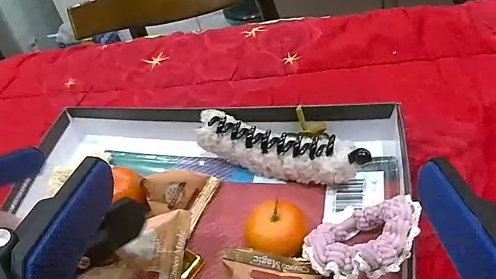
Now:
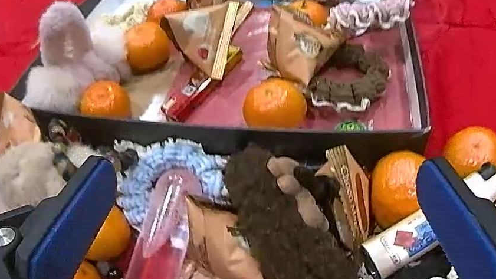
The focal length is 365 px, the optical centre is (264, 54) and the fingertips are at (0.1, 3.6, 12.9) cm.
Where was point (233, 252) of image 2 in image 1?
out of view
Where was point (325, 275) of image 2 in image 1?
out of view
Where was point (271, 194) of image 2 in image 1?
out of view
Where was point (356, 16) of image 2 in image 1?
[336, 269]
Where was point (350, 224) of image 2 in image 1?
out of view
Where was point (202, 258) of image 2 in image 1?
out of view
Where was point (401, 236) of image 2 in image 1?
out of view
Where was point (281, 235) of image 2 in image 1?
out of view
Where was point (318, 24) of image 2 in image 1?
[288, 258]
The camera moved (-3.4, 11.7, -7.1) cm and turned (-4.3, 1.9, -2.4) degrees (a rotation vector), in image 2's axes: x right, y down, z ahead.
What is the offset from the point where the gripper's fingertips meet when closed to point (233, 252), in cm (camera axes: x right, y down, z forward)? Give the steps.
In image 1: out of view, so can't triangulate
Depth by eye ~ 14.8 cm
Right of the camera ~ -1.4 cm
Down from the camera ~ 9.0 cm
From the fingertips = (right, down, depth) - fingertips = (-1.4, 9.0, 14.8) - (0.1, 3.6, 12.9) = (-1.5, 5.4, 1.9) cm
Would the fingertips close on that exact spot? no
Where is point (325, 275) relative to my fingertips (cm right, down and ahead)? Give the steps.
In image 1: out of view, so can't triangulate
Depth by eye ~ 12.2 cm
Right of the camera ~ 2.4 cm
Down from the camera ~ 8.6 cm
From the fingertips = (right, down, depth) - fingertips = (2.4, 8.6, 12.2) - (0.1, 3.6, 12.9) = (2.3, 5.0, -0.7) cm
Would the fingertips close on that exact spot? no
